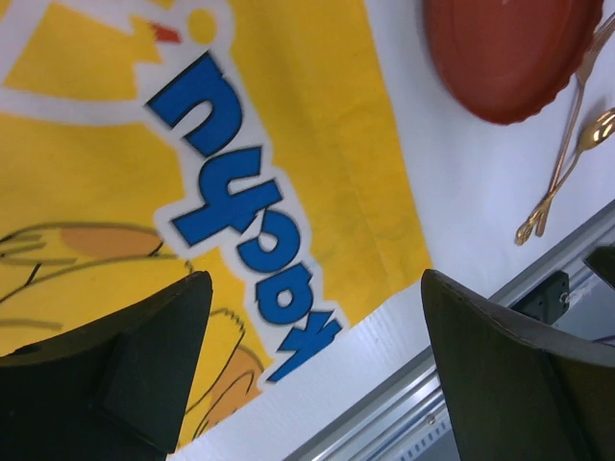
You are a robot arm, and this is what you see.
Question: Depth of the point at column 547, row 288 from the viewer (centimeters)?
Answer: 43.4 cm

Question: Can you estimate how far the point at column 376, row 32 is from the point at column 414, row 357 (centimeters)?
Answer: 30.2 cm

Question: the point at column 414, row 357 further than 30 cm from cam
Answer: Yes

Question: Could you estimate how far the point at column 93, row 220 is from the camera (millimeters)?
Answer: 199 mm

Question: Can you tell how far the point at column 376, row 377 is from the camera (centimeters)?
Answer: 36.5 cm

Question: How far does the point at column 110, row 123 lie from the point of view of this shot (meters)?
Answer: 0.186 m

